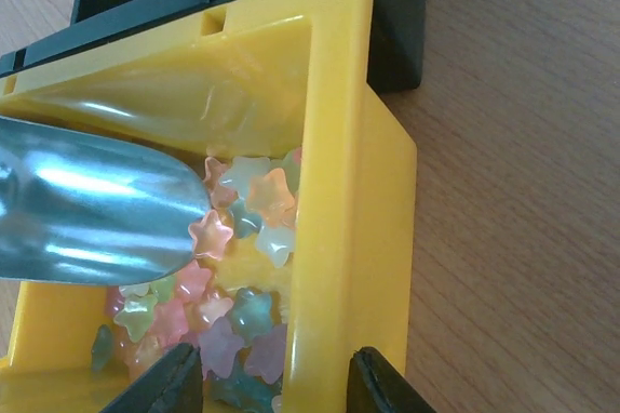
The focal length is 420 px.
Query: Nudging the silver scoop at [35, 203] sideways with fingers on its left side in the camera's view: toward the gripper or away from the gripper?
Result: Toward the gripper
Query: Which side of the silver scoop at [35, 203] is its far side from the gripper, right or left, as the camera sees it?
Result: Left
